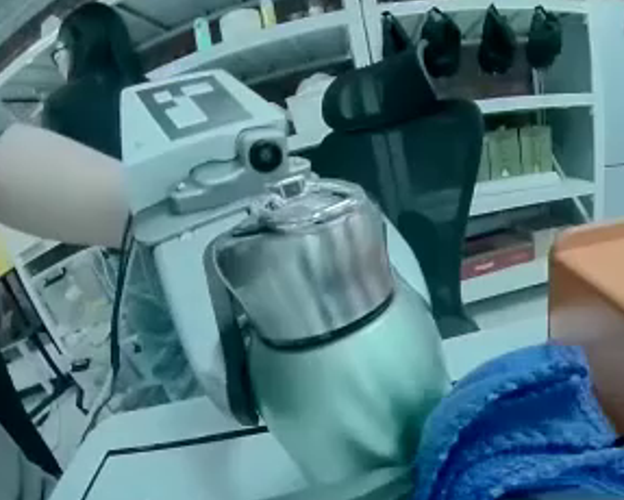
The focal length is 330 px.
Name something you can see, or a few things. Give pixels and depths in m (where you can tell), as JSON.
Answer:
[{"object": "blue cloth", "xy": [492, 461]}, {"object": "bottle", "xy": [342, 372], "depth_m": 0.093}]

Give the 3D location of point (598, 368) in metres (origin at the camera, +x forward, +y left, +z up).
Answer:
(0.114, -0.140, -0.058)

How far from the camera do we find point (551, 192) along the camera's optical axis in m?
1.245

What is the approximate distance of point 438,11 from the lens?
3.582ft

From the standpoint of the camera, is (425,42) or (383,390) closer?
(383,390)

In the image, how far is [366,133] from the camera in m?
0.816

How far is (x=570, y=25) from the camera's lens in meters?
1.074

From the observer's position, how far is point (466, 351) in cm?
21.0

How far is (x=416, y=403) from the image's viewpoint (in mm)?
94

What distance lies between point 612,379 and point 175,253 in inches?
8.58

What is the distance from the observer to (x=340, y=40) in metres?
1.434

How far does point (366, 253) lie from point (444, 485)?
66 mm

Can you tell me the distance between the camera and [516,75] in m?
1.579

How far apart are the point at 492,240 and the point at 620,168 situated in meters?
0.789

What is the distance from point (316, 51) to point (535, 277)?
1.565 m

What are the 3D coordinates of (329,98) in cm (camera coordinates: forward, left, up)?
(86.6, -2.6, 39.0)

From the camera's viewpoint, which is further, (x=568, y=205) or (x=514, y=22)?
(x=568, y=205)
